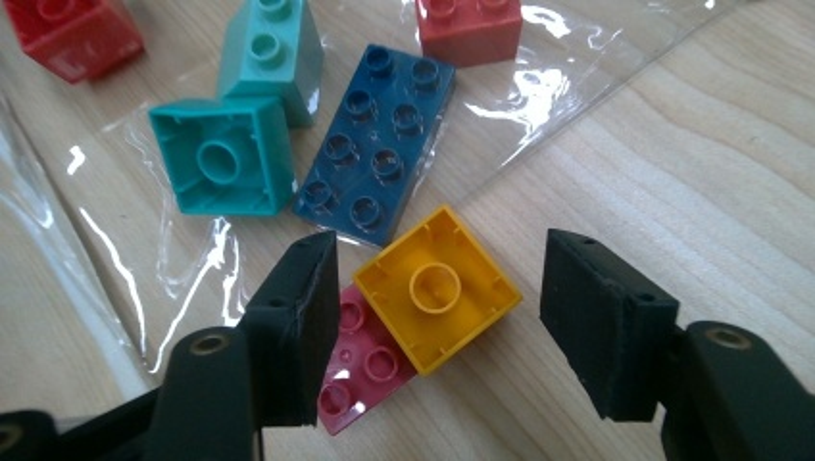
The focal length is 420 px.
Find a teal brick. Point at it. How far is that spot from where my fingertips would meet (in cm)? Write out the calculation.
Where the fingertips would meet: at (439, 262), depth ≈ 11.2 cm
Teal brick: at (273, 48), depth ≈ 12.1 cm
Forward = object depth - fingertip depth = 12.1 - 11.2 = 0.9 cm
Right of the fingertips ≈ -4.7 cm
Down from the fingertips ≈ -6.2 cm
Total distance = √(forward² + right² + down²) = √(0.9² + (-4.7)² + (-6.2)²) = 7.8 cm
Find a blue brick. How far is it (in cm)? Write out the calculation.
Position in the image: (360, 181)
Opposite edges: (333, 123), (421, 160)
Apparent size = √((421 - 333)² + (160 - 123)²) = 95 px
True size ≈ 3.1 cm
Distance = focal length × true size / apparent size = 420 × 3.1 / 95 = 13.7 cm
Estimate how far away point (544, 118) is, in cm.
13.7
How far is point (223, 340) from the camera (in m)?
0.063
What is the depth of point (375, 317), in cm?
11.7
